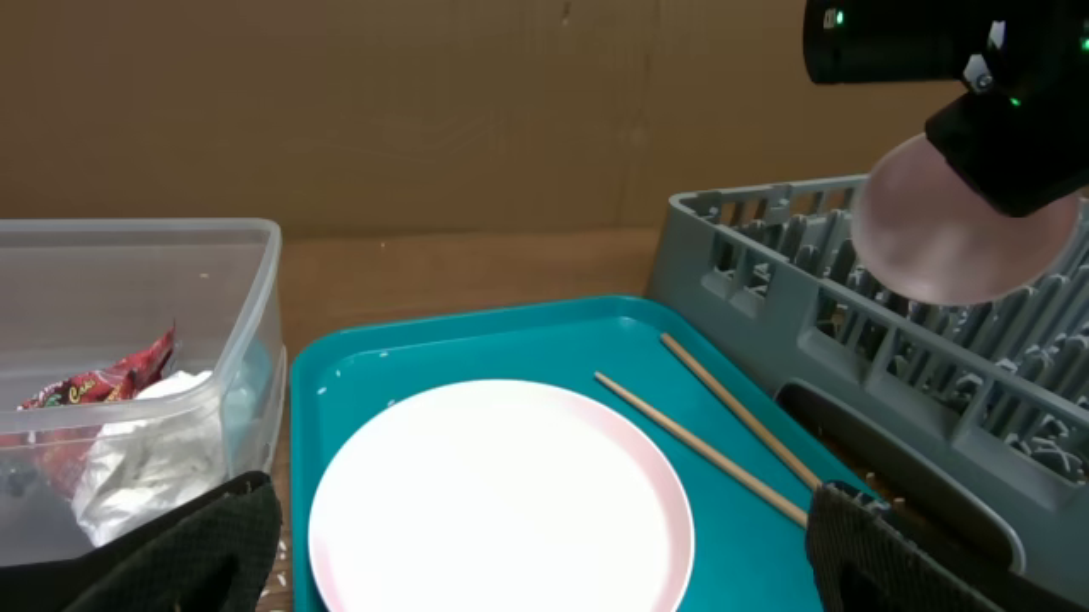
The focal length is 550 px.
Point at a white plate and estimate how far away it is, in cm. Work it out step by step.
Position in the image: (501, 502)
Endpoints: (315, 496), (684, 496)
Apparent size = 684 - 315 = 369 px
True size ≈ 18.6 cm
Depth = focal length × true size / apparent size = 550 × 18.6 / 369 = 27.7 cm
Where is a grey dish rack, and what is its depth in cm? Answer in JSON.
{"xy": [950, 385], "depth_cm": 30.3}
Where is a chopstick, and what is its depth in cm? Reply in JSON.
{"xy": [683, 434], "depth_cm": 35.4}
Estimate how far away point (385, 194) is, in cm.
58.0
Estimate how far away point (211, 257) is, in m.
0.342
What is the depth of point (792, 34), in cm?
60.9
